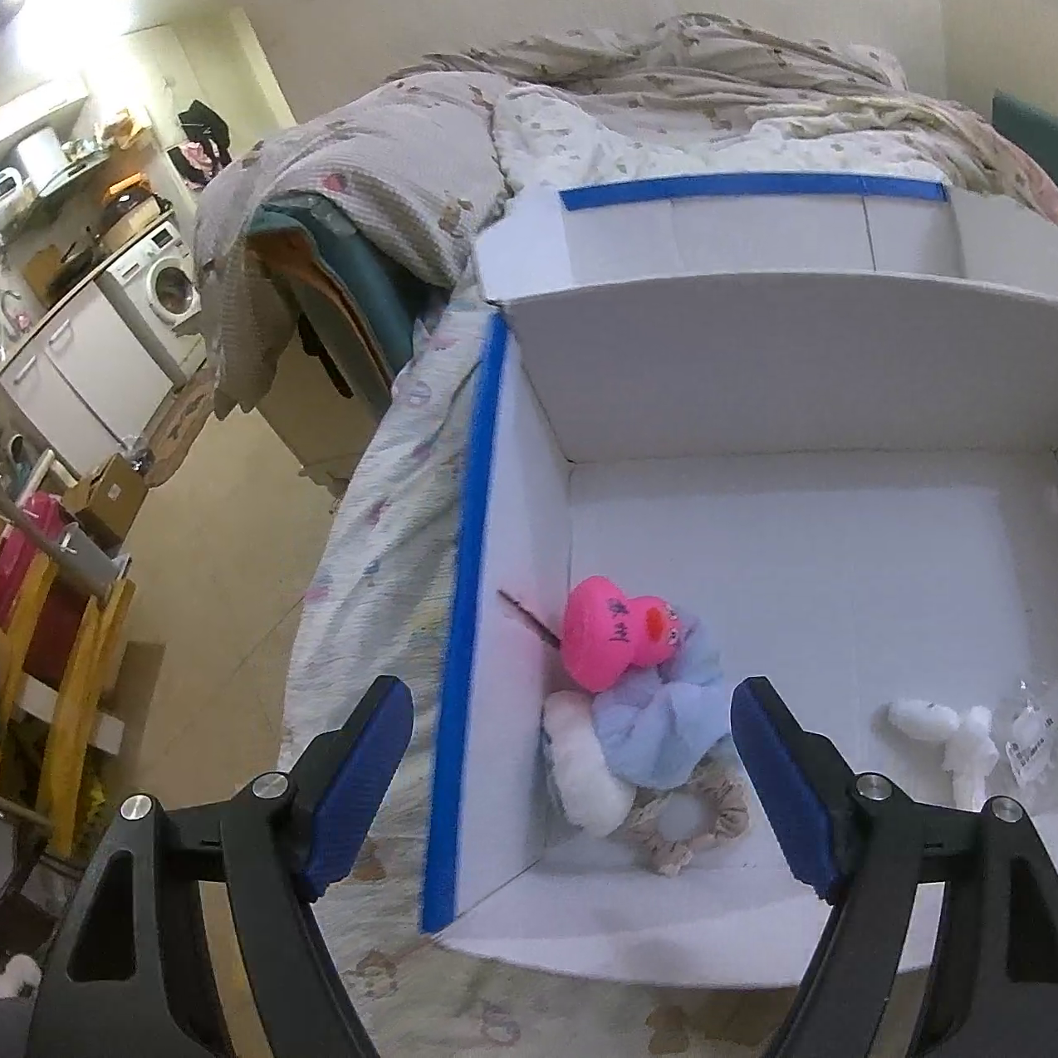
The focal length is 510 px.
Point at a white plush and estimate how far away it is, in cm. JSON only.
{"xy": [952, 735], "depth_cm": 17.1}
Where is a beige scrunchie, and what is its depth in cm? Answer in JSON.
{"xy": [694, 822], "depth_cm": 19.9}
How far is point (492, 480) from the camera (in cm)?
17.1
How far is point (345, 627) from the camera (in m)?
0.296
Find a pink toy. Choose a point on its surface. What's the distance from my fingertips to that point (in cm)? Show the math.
Where the fingertips would meet: pixel (570, 676), depth: about 13.1 cm
Pink toy: pixel (619, 635), depth: about 18.5 cm
Ahead = object depth - fingertip depth = 18.5 - 13.1 = 5.4 cm
Right of the fingertips: about 1.8 cm
Down from the fingertips: about -0.1 cm
Straight-line distance = sqrt(ahead^2 + right^2 + down^2) = sqrt(5.4^2 + 1.8^2 + (-0.1)^2) = 5.7 cm
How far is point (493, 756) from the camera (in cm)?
15.7
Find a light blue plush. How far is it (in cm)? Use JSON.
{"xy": [661, 718], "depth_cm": 17.8}
